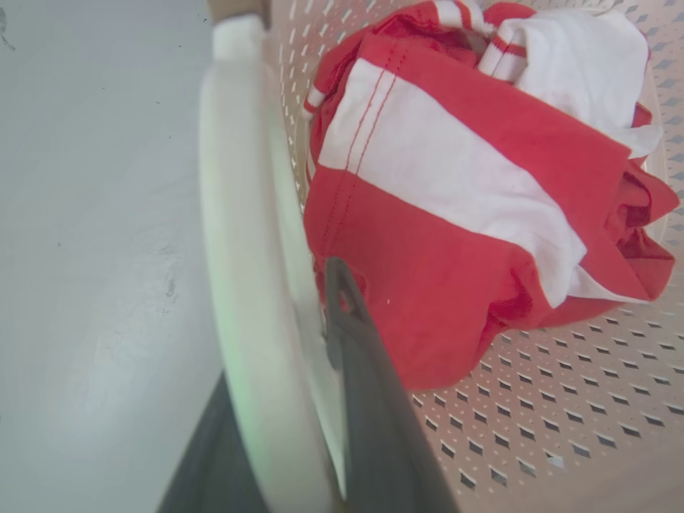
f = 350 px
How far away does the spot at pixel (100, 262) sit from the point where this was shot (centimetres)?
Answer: The distance between the lens and the spot at pixel (100, 262) is 35.7 centimetres.
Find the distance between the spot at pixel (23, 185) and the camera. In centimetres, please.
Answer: The camera is separated from the spot at pixel (23, 185) by 32.5 centimetres.
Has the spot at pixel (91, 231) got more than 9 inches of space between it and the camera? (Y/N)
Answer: Y.
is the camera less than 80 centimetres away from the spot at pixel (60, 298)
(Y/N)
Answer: Y.
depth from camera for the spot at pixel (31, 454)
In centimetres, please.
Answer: The estimated depth of the spot at pixel (31, 454) from the camera is 35.4 centimetres.
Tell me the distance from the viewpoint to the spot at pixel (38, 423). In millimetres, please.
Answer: The spot at pixel (38, 423) is at a depth of 364 millimetres.
